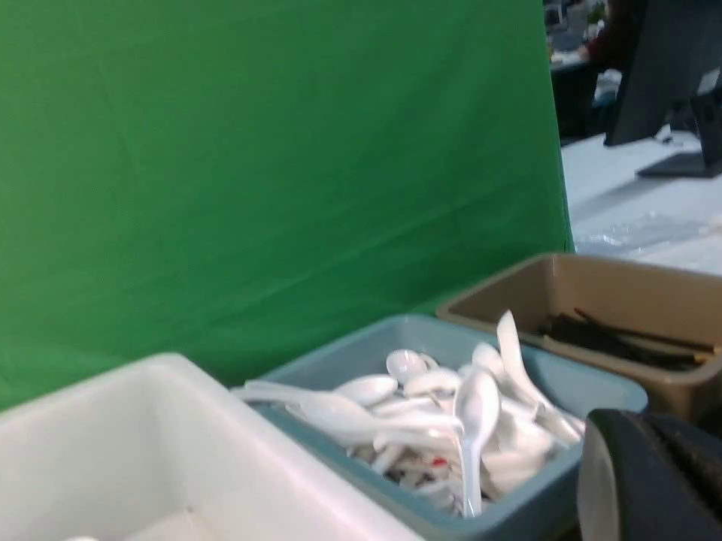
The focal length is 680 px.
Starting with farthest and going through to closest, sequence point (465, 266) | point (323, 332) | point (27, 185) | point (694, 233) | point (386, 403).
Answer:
point (694, 233) → point (465, 266) → point (323, 332) → point (386, 403) → point (27, 185)

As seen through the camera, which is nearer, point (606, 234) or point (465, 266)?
point (465, 266)

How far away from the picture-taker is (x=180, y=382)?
56.6 cm

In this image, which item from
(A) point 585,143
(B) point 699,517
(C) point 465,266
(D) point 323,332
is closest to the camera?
(B) point 699,517

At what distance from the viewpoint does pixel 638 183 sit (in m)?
1.472

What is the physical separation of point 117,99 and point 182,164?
74 mm

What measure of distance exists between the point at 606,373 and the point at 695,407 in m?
0.086

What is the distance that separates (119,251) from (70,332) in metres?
0.079

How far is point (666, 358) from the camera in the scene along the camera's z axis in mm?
735

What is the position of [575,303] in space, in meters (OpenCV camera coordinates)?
(0.274, 0.043, 0.860)

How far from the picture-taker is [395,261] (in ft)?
2.517

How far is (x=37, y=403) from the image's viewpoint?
0.559 meters

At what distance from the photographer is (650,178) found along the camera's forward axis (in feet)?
4.956

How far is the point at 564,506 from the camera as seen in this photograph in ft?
1.657

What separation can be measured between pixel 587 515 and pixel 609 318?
0.764m

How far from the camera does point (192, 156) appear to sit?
0.613 meters

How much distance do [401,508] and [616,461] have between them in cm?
38.3

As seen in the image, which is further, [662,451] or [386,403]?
[386,403]

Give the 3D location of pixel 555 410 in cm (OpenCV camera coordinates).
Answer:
(16.8, 12.1, 58.1)

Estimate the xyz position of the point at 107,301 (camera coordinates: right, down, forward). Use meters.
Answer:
(-0.218, 0.027, 0.596)

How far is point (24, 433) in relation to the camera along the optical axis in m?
0.542

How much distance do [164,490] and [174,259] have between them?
8.15 inches

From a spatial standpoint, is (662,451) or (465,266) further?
(465,266)
